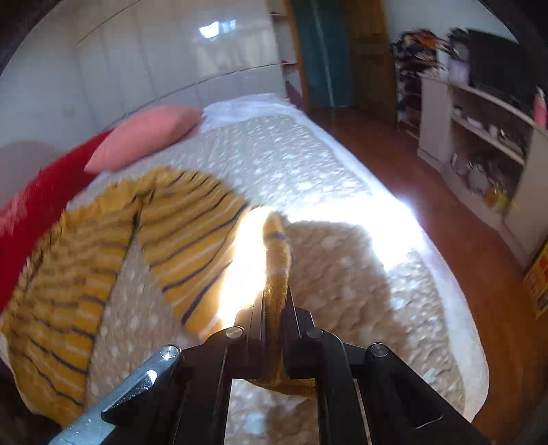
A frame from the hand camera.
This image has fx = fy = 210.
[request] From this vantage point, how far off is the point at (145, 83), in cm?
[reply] 140.0 cm
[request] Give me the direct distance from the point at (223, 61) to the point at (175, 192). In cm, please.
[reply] 193.7 cm
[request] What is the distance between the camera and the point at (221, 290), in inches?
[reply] 6.8 in
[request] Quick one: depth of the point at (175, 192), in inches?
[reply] 12.3 in
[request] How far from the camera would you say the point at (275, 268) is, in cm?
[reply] 11.9 cm
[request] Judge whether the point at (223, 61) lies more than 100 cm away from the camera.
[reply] yes
